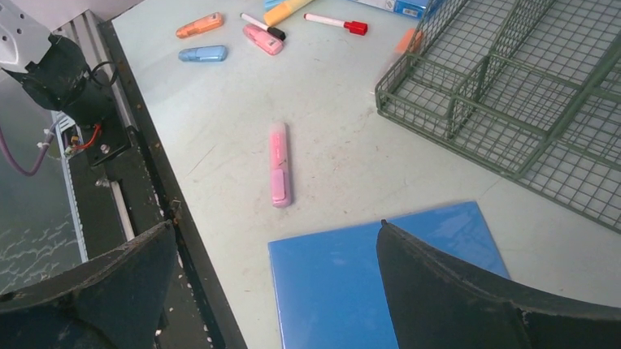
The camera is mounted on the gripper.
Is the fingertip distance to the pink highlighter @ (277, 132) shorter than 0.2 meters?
No
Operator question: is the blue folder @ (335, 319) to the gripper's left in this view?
No
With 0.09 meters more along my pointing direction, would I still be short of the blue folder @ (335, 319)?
No
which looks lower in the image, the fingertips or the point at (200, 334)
The point at (200, 334)
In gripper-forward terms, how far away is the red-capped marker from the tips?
About 0.416 meters
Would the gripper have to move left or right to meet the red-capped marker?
Right
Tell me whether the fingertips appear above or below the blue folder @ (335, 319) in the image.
Above
